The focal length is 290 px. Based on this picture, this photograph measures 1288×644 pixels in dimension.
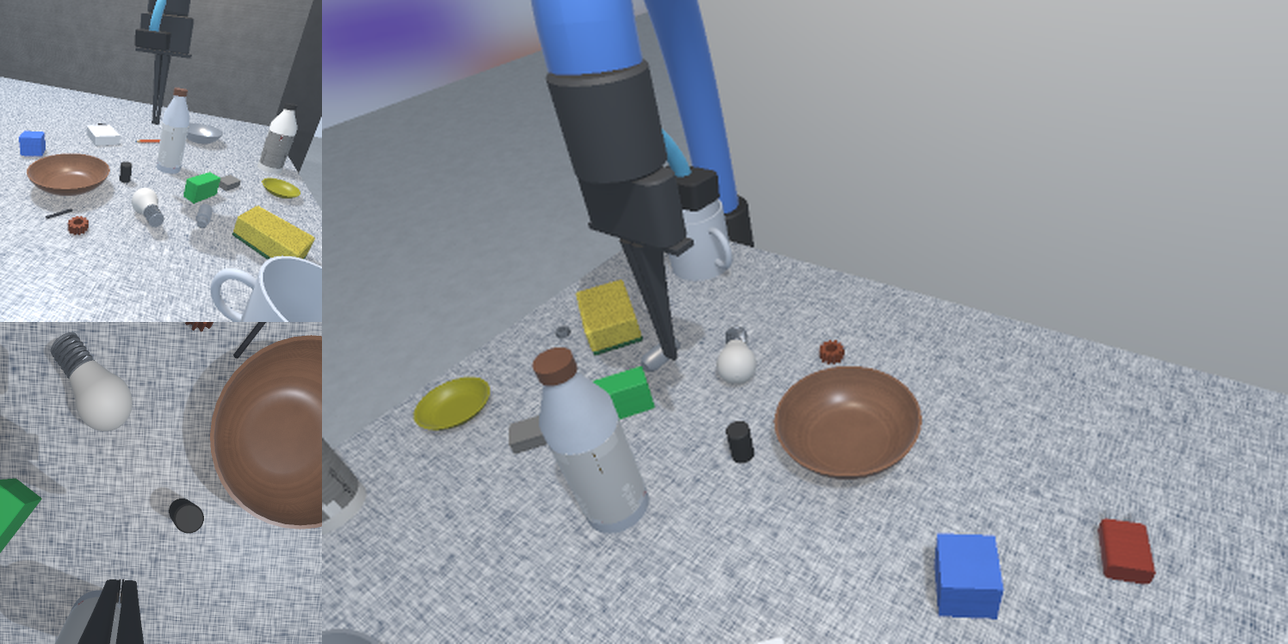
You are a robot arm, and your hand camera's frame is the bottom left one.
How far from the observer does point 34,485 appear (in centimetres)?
24.9

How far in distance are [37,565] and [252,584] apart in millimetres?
201

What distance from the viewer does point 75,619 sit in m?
0.211

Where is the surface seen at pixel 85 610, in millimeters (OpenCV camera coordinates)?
(-61, 102, 220)

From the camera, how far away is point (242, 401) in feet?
0.815

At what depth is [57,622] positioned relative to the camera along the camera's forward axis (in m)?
0.257

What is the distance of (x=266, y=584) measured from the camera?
0.886 ft

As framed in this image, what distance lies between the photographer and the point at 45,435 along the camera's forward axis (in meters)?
0.247

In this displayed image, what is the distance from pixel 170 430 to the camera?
0.256 meters

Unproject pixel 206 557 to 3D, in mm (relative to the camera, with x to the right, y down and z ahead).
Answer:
(41, 69, 264)

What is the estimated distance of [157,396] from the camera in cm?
25.3

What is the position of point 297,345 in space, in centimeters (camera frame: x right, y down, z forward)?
(10.1, -10.3, 22.8)

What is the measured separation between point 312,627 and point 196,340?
0.282 meters

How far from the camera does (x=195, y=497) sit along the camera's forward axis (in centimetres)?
26.1
